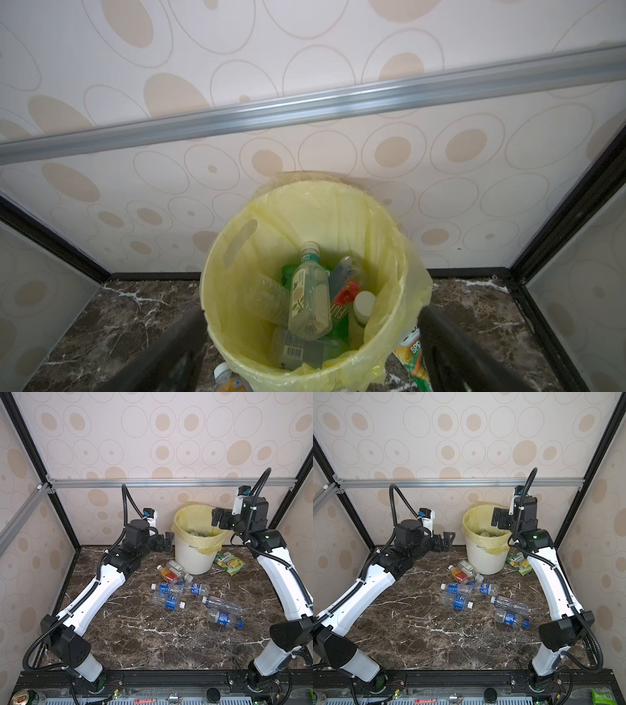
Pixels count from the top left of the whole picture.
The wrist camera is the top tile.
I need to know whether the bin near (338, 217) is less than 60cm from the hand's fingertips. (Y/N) Y
